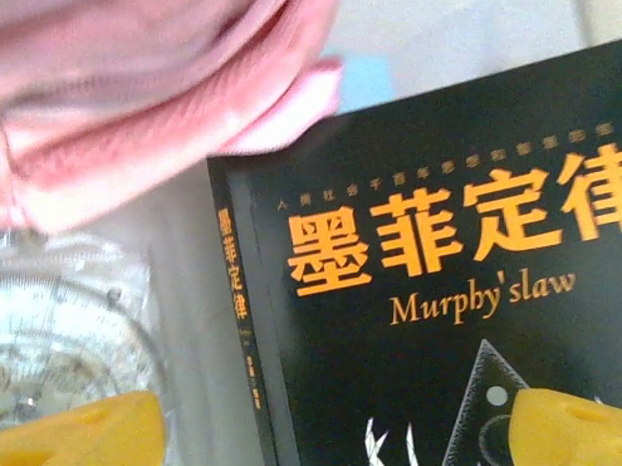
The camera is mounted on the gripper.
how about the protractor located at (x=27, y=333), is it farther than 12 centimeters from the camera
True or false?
True.

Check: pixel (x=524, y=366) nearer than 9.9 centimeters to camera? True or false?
False.

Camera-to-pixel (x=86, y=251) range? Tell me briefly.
I'd estimate 17.5 centimeters.

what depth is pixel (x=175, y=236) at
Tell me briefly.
19.8 centimeters or so.

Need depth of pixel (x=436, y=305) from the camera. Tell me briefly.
Close to 15.8 centimeters.

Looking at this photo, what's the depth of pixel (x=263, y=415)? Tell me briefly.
That's 16.8 centimeters.

